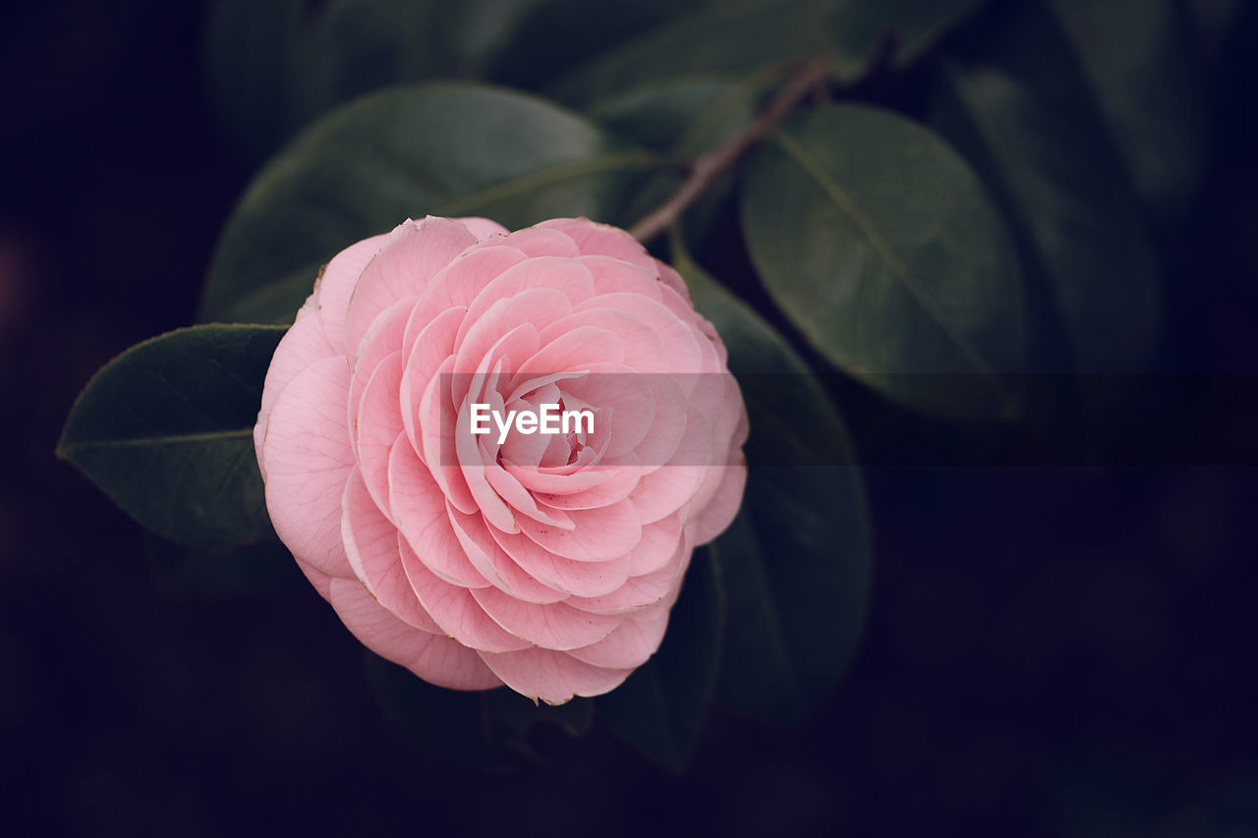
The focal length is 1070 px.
grip width for the layered petal rosette seen at (515,493) - 7.4cm
the layered petal rosette seen at (515,493) to the outer petal seen at (311,463) straight line - 2.9cm
